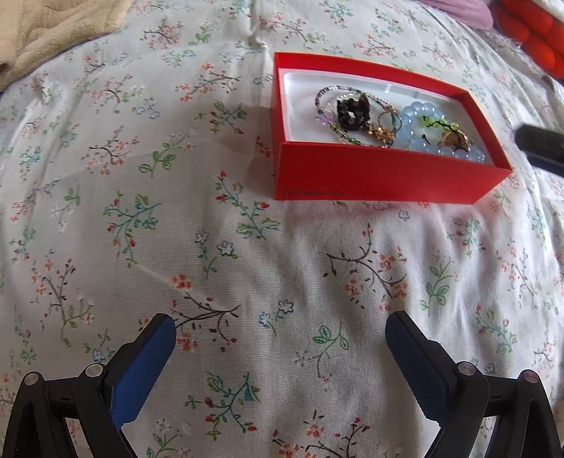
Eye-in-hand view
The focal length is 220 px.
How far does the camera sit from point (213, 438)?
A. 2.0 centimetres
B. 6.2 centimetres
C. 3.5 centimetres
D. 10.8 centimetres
D

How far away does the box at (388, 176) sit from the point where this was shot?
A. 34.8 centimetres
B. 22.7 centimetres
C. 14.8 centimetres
C

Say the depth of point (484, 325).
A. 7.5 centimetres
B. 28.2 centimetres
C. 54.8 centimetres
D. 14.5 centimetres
D

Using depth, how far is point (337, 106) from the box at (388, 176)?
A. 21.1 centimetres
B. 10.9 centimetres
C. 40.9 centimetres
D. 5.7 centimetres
D

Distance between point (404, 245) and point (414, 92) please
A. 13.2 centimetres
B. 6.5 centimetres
A

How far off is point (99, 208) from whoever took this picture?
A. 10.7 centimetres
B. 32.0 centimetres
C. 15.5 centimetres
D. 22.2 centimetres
C

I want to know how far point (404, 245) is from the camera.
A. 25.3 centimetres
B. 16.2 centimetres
B

